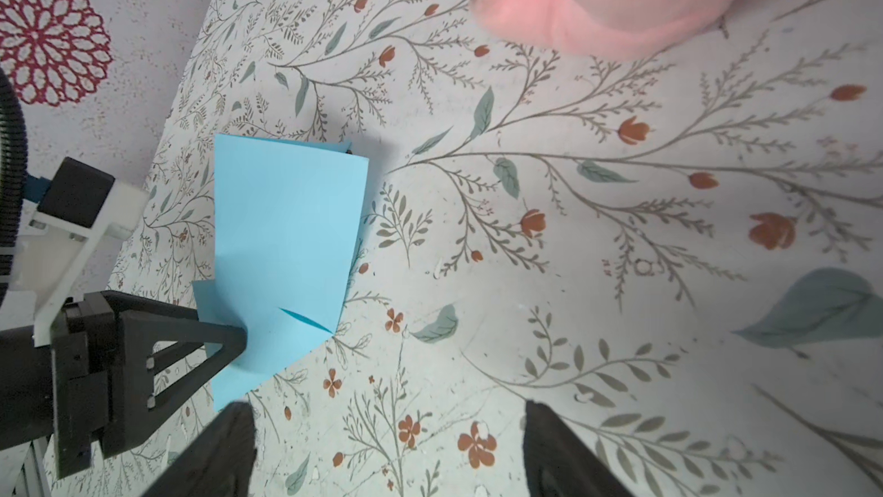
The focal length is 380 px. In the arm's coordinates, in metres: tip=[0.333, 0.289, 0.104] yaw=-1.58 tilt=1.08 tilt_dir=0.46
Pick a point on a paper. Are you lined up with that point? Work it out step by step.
Paper: at (288, 189)
Where the gripper would land if lowered vertically: (522, 414)
Error right in the picture ~ -0.114 m
Error up in the picture ~ 0.119 m
Picture right, in the arm's axes = (cos(yaw), sin(yaw)) = (cos(-1.58), sin(-1.58)) = (-0.009, -1.000)
Picture up, in the arm's axes = (-sin(yaw), cos(yaw)) = (1.000, -0.009)
Move = error right * picture right + error up * picture up = -0.114 * (-0.009, -1.000) + 0.119 * (1.000, -0.009) = (0.120, 0.113) m
New position = tip + move = (0.333, 0.289) + (0.120, 0.113) = (0.453, 0.402) m
Distance to move = sqrt(0.120**2 + 0.113**2) = 0.165 m
Lined up (within 0.02 m)? 0.165 >= 0.02, so no
